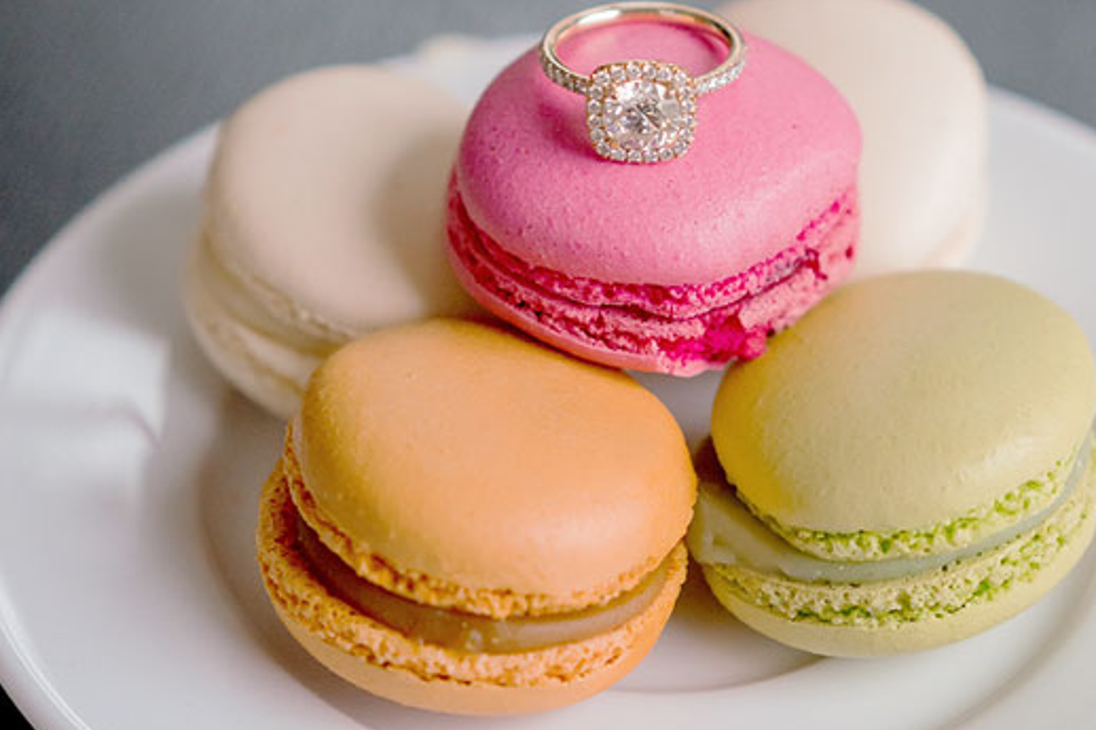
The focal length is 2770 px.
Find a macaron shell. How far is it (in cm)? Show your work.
Location: (434, 663)
Edge pixels: (269, 595), (629, 671)
Apparent span = √((629 − 269)² + (671 − 595)²) = 368 px
Physical span ≈ 3.7 cm
Depth = focal length × physical span / apparent span = 2770 × 3.7 / 368 = 27.9 cm
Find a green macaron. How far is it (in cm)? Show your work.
Location: (902, 464)
Edge pixels: (716, 591), (1088, 341)
Apparent span = √((1088 − 716)² + (591 − 341)²) = 448 px
Physical span ≈ 4.6 cm
Depth = focal length × physical span / apparent span = 2770 × 4.6 / 448 = 28.4 cm
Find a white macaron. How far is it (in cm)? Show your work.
Location: (320, 225)
Edge pixels: (235, 386), (400, 73)
Apparent span = √((400 − 235)² + (386 − 73)²) = 354 px
Physical span ≈ 4.0 cm
Depth = focal length × physical span / apparent span = 2770 × 4.0 / 354 = 31.3 cm
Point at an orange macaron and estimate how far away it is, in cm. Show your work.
Location: (477, 521)
Edge pixels: (265, 496), (680, 542)
Apparent span = √((680 − 265)² + (542 − 496)²) = 418 px
Physical span ≈ 4.2 cm
Depth = focal length × physical span / apparent span = 2770 × 4.2 / 418 = 27.8 cm
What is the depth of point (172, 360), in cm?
32.5
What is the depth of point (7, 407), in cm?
30.6
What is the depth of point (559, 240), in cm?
28.9
